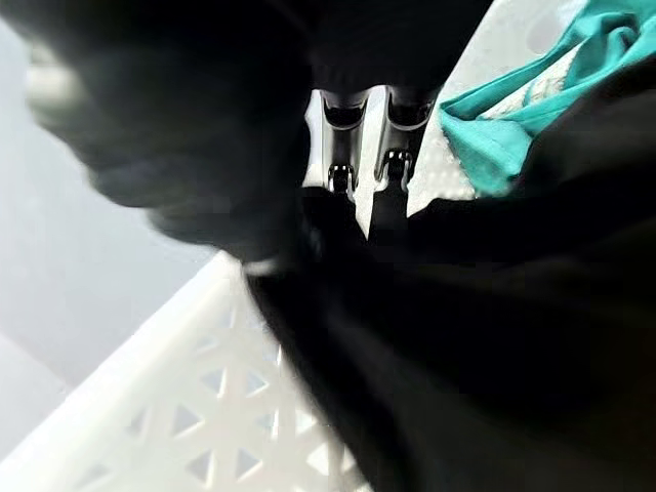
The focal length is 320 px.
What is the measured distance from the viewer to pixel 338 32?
6.8 centimetres

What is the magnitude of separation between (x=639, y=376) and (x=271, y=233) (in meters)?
0.086

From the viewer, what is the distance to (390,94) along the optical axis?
115 millimetres

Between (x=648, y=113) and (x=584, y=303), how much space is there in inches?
3.46

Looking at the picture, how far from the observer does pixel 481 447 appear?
6.9cm

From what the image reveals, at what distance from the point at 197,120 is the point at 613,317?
100mm

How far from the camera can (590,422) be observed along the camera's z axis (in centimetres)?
6.8

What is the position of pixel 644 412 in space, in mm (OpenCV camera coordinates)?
(67, 31, 65)

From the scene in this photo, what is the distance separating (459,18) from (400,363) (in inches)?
3.16

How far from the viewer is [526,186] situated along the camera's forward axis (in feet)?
0.458

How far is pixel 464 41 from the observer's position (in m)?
0.079

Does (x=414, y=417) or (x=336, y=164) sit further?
(x=336, y=164)

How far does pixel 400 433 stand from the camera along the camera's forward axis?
7.5cm

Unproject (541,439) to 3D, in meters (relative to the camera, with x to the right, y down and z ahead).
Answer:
(0.048, 0.037, 0.068)

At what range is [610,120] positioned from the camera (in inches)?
4.80

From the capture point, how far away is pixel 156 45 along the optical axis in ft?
0.143

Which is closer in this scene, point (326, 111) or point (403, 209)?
point (326, 111)

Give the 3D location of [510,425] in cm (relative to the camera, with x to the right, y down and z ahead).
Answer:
(4.3, 3.6, 7.0)

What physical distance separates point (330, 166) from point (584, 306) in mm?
97

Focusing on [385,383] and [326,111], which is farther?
[326,111]

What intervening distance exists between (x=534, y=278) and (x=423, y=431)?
0.051 meters
